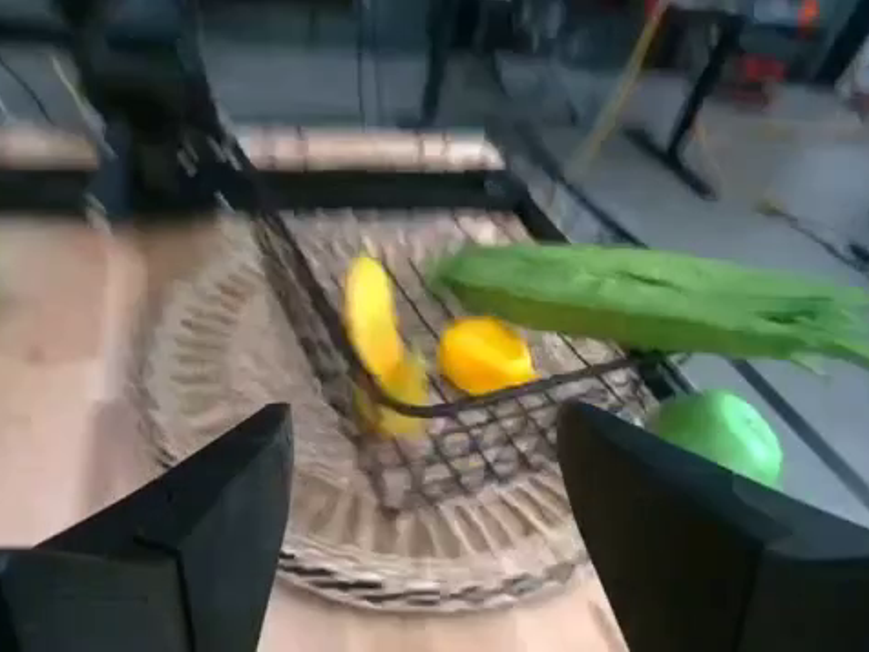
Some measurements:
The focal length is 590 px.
For the TCP to aim directly at the basket located at <450, 450>, the required in-plane correction is 35 millimetres right and 155 millimetres down.
The estimated depth of the basket located at <450, 450> from the camera is 382 millimetres.
